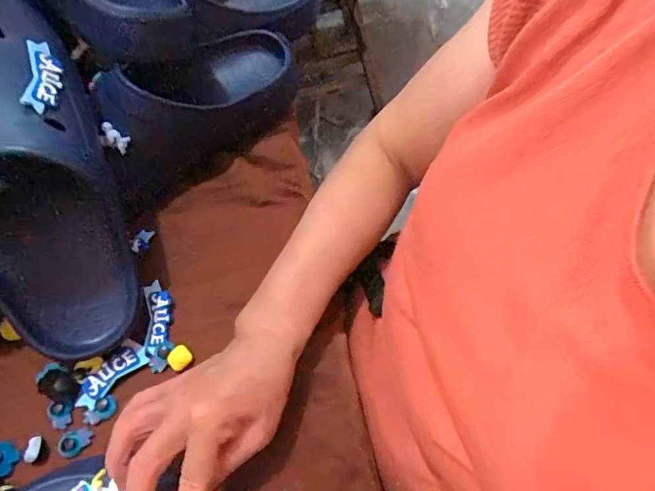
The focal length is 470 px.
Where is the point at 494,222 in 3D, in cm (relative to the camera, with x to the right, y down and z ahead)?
(8.7, -1.2, 23.9)

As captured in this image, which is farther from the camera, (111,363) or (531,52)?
(111,363)

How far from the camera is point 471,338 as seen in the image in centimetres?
24.5

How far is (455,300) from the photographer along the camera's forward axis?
25.9cm

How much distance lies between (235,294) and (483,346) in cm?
24.0

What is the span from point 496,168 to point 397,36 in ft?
4.60

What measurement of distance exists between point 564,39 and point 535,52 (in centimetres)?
1.5

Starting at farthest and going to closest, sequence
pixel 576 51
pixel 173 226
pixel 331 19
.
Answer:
1. pixel 331 19
2. pixel 173 226
3. pixel 576 51

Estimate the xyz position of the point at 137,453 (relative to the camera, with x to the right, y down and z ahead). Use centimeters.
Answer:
(-11.9, 13.1, 29.6)

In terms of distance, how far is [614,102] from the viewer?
19.4 centimetres

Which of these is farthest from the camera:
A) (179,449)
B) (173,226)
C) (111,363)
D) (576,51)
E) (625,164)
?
(173,226)

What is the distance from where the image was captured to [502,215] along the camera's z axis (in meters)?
0.24

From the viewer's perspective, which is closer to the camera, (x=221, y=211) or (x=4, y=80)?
(x=4, y=80)

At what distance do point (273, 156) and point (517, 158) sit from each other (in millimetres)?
288

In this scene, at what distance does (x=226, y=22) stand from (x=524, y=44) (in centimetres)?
34.6

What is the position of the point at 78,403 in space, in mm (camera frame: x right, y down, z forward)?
(-201, 128, 380)

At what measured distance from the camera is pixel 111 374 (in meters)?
0.38

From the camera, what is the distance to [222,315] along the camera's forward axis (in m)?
0.41

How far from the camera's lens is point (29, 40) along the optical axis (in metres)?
0.34

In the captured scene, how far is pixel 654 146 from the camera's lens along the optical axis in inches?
7.23

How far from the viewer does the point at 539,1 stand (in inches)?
9.22

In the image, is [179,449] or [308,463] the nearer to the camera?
[179,449]

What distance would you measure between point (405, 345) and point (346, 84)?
3.398 ft
